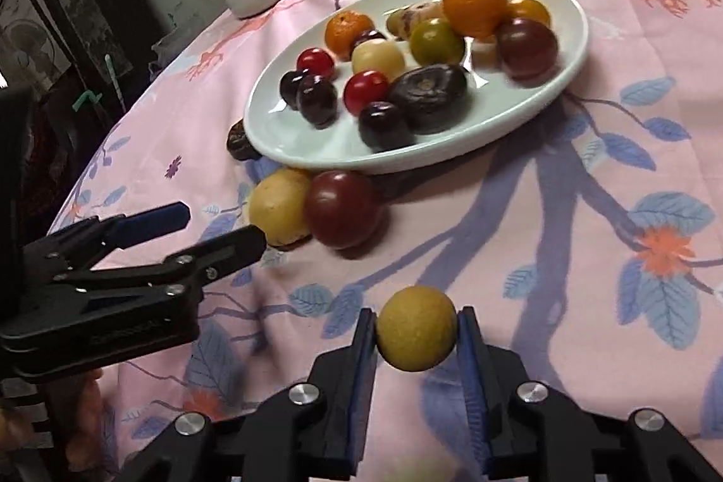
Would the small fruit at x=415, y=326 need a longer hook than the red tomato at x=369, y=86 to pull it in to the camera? no
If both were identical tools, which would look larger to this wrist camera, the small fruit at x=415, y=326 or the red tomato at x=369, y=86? the small fruit
